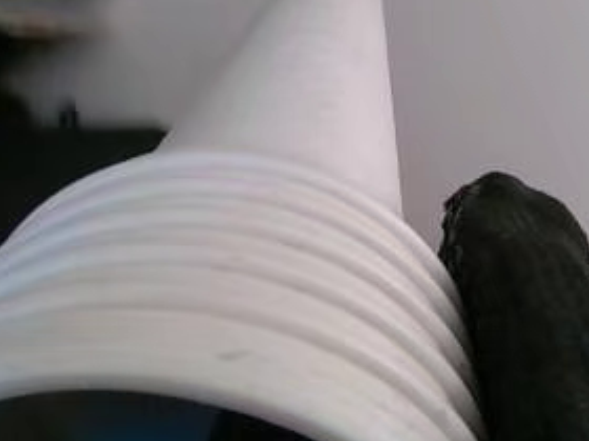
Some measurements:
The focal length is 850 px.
At what distance from the camera does point 110,372 appear? Reply in plain English.
Point 110,372 sits about 2.3 inches away.
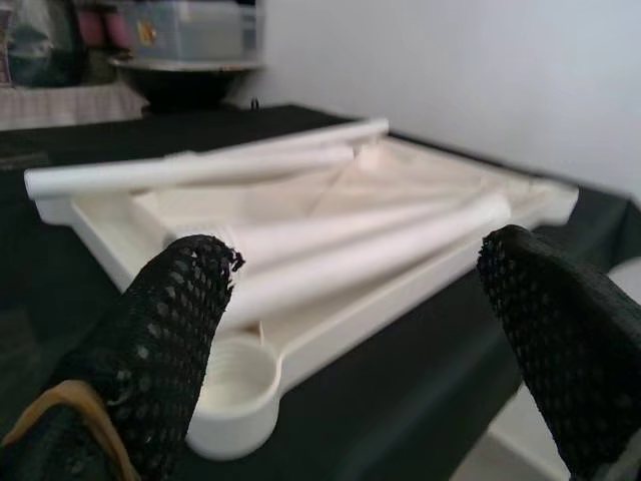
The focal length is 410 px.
At what distance from the camera does point 538,222 appear? Reply in plain English.
Point 538,222 sits about 18.2 inches away.
